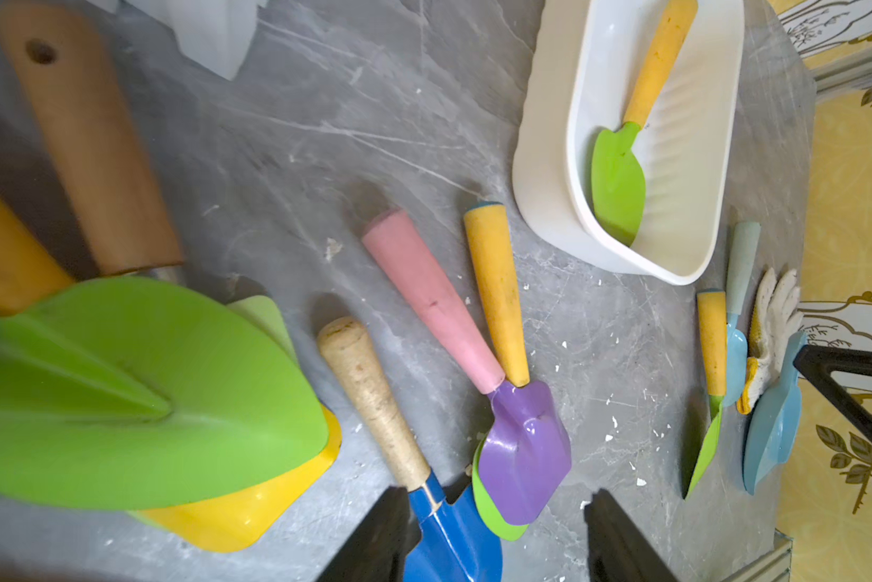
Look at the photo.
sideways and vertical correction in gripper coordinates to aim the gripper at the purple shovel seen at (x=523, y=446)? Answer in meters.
Move 0.021 meters right and 0.074 meters down.

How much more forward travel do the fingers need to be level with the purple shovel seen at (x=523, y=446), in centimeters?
Around 8.9 centimeters to go.

